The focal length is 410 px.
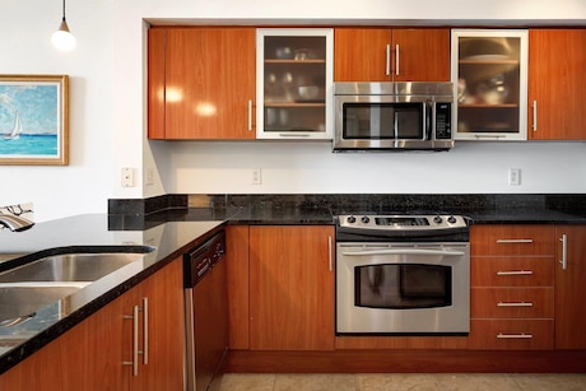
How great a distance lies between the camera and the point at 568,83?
250 centimetres

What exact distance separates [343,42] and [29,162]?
93.4 inches

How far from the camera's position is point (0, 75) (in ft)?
9.71

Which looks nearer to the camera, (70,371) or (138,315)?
(70,371)

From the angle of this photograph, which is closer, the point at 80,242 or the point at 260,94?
the point at 80,242

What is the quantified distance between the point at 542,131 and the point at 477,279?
3.47 feet

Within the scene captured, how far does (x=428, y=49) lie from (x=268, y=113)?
1121mm

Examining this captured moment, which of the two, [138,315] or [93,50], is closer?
[138,315]

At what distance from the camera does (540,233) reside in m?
2.36

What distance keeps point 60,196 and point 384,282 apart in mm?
2379

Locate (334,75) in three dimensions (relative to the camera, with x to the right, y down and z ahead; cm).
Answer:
(27, -77, 257)

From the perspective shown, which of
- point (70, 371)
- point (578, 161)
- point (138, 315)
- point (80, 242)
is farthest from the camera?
point (578, 161)

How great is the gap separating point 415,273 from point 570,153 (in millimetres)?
1553

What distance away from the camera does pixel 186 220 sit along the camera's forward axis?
2.48 meters

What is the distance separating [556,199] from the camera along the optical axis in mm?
2851

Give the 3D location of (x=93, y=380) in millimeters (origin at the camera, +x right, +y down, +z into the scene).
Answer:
(-497, 459, 1082)

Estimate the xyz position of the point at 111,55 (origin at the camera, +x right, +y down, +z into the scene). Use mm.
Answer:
(-1311, -1020, 2958)

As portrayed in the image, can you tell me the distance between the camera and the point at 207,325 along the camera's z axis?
2.03m

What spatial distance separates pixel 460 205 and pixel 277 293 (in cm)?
147

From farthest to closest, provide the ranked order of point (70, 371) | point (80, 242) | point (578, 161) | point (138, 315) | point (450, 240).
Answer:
point (578, 161)
point (450, 240)
point (80, 242)
point (138, 315)
point (70, 371)

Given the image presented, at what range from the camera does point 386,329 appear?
2418mm

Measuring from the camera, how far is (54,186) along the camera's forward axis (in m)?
3.06

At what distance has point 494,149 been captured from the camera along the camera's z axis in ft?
9.44
